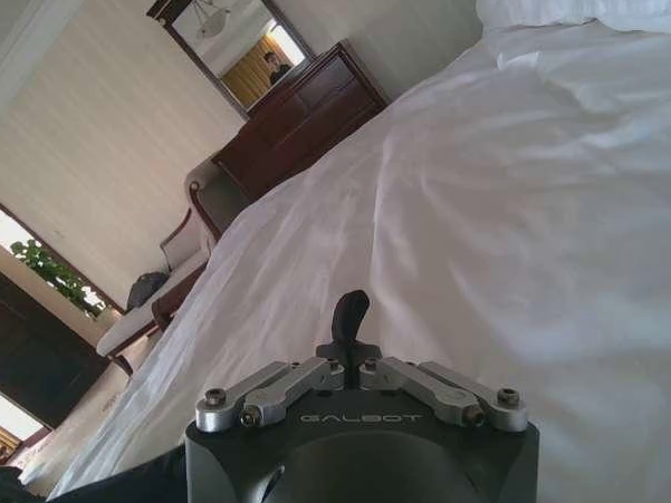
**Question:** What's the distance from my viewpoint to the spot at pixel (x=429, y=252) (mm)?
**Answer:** Around 445 millimetres

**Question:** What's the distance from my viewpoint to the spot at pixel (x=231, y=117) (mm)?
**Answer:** Around 3323 millimetres

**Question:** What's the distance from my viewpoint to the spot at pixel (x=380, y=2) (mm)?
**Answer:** Around 2879 millimetres

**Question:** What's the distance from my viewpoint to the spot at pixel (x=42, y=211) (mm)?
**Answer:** Around 3860 millimetres

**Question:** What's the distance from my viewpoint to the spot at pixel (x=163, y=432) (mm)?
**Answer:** Around 549 millimetres

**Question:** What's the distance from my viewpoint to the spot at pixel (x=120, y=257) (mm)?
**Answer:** Around 4012 millimetres

